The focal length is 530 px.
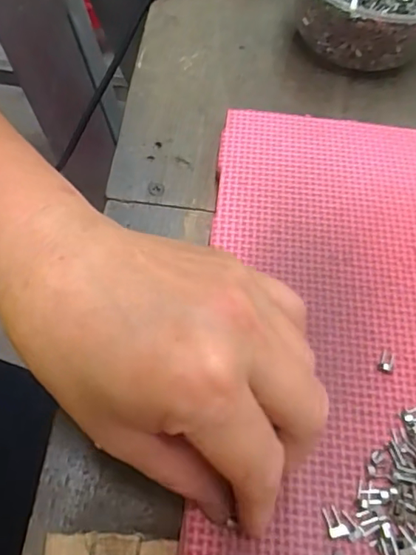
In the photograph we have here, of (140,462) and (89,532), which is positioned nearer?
(140,462)

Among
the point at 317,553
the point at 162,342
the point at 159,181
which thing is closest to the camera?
the point at 162,342

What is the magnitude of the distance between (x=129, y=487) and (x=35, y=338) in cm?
9.1

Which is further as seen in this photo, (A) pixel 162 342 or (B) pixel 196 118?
(B) pixel 196 118

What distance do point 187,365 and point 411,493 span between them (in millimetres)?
122

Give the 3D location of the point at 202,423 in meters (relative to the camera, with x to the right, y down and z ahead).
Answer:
(-0.002, 0.041, 0.158)

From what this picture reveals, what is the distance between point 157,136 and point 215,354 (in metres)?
0.190

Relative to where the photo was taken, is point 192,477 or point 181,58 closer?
point 192,477

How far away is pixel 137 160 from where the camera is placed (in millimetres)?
303

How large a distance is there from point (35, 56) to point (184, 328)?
549mm

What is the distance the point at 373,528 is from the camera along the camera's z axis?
215 millimetres

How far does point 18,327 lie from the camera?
0.175 meters

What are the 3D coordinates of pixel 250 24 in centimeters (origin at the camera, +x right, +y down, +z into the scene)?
(3.0, -17.9, 36.1)

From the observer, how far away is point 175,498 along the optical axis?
0.750 ft

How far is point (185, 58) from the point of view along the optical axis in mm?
342

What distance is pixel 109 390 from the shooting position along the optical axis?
0.162 m

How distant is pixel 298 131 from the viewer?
11.94 inches

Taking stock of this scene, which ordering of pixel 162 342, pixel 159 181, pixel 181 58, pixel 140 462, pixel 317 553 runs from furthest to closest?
pixel 181 58
pixel 159 181
pixel 317 553
pixel 140 462
pixel 162 342

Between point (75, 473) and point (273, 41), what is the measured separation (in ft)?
0.958

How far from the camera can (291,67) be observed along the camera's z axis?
0.346 metres

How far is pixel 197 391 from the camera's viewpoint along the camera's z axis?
154 mm

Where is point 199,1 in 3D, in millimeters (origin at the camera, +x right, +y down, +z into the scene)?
(-6, -203, 369)

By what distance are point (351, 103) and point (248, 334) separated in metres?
0.224
